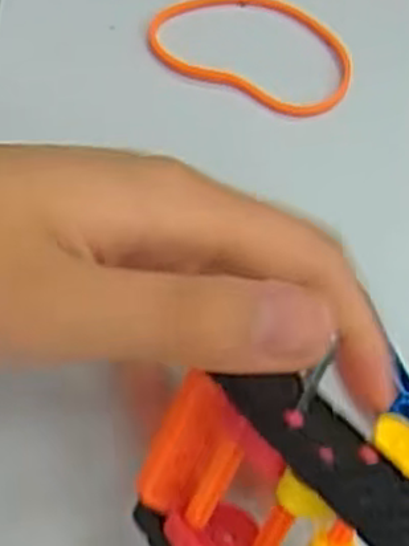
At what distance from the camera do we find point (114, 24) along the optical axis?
344 mm

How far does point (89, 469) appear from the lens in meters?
0.272

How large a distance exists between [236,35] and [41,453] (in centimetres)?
16.9

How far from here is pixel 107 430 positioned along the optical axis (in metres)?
0.276

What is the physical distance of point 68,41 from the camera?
34.4cm

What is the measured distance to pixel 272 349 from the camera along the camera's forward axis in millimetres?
184

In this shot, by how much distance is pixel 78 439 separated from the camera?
275 millimetres

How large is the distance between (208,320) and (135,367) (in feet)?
0.263

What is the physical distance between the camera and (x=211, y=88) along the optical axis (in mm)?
334

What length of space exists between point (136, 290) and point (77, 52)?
179 millimetres

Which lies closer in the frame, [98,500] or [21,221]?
[21,221]

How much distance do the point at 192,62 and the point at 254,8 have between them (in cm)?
3.4

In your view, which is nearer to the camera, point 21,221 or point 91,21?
point 21,221

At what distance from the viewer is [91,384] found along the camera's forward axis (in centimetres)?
28.0

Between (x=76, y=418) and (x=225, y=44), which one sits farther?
(x=225, y=44)

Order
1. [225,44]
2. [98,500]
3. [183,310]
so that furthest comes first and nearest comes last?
[225,44] > [98,500] > [183,310]

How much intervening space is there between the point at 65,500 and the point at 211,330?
10.9 cm

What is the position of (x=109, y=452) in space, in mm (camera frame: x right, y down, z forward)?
(-28, 53, 273)

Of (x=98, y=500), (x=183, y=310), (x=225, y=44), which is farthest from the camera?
(x=225, y=44)

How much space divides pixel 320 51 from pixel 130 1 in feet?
0.246

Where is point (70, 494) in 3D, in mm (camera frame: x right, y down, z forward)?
(-39, 65, 269)

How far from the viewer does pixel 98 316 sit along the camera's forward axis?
0.610 ft

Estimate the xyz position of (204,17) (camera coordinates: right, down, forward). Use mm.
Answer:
(0, -95, 348)
